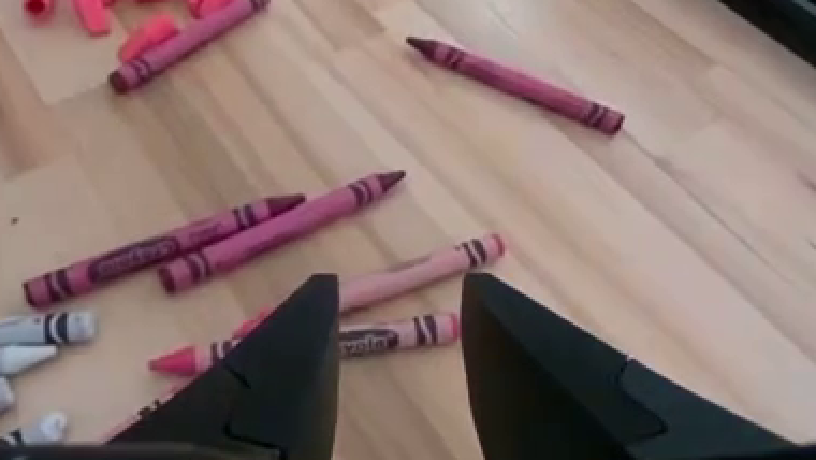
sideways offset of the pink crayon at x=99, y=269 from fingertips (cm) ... 8 left
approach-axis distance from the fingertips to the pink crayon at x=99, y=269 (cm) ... 9
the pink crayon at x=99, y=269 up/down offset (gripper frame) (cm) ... 4 down
